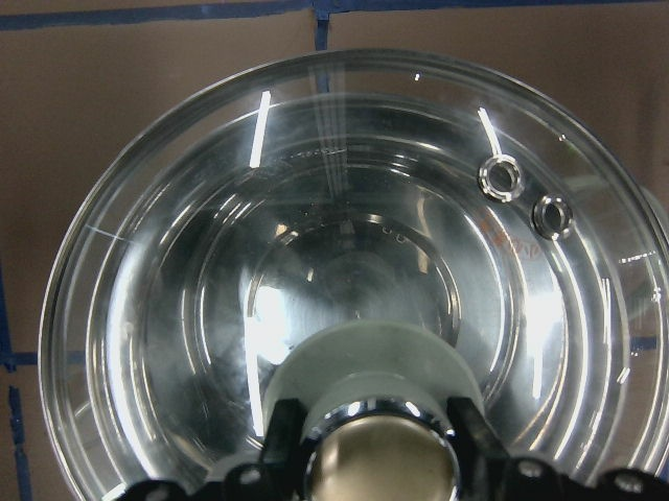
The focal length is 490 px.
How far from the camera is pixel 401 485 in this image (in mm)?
135

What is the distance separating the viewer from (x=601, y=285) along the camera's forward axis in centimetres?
21.7

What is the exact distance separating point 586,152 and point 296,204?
139 mm

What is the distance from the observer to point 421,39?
324mm

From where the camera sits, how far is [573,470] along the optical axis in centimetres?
22.0

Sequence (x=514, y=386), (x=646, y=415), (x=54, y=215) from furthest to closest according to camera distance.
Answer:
(x=54, y=215) > (x=514, y=386) > (x=646, y=415)

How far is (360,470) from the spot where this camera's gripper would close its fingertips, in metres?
0.026

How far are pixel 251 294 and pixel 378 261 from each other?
2.93 inches

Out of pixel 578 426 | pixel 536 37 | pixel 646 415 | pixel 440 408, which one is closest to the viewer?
pixel 440 408

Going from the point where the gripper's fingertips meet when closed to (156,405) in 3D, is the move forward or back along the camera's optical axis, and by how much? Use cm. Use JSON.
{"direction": "forward", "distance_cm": 6.8}

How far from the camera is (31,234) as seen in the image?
1.135 ft

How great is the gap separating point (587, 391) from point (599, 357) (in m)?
0.017

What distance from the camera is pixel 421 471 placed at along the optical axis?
0.135m

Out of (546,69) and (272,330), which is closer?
(272,330)

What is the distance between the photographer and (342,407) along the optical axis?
0.141 metres

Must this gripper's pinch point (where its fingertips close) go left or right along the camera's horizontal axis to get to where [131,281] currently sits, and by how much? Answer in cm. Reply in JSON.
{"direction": "left", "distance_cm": 10.2}

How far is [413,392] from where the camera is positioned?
0.147m

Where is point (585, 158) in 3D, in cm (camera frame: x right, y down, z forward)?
(10.2, -3.8, 19.8)

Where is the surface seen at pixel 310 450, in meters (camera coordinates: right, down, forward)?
(-0.007, 0.056, 0.137)

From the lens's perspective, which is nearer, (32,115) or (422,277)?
(422,277)

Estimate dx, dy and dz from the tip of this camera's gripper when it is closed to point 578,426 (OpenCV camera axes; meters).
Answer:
(0.101, 0.024, 0.066)

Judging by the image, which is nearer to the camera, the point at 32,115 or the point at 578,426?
the point at 578,426

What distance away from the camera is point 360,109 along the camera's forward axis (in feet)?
0.712

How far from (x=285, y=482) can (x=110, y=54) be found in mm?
315

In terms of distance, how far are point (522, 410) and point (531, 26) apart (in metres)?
0.244

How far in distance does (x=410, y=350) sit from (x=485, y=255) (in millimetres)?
110

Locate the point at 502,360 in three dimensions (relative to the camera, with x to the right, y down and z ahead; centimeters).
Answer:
(9.2, 6.1, 27.0)
